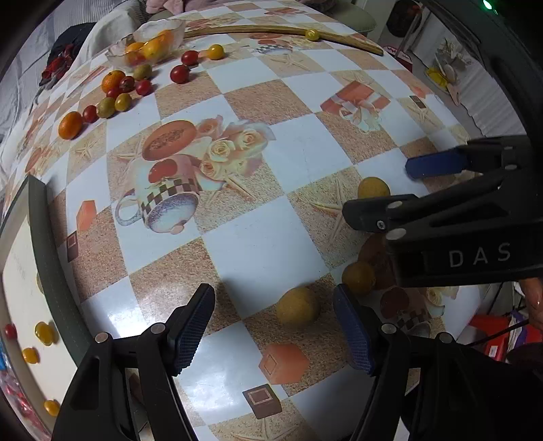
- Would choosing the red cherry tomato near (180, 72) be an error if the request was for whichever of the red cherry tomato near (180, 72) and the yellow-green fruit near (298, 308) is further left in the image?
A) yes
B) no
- B
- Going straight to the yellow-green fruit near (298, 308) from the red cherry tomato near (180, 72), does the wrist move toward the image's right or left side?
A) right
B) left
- A
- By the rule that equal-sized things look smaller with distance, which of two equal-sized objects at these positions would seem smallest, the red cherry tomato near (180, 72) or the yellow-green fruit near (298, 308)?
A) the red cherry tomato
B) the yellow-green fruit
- A
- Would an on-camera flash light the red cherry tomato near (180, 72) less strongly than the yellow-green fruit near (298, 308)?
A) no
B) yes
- B
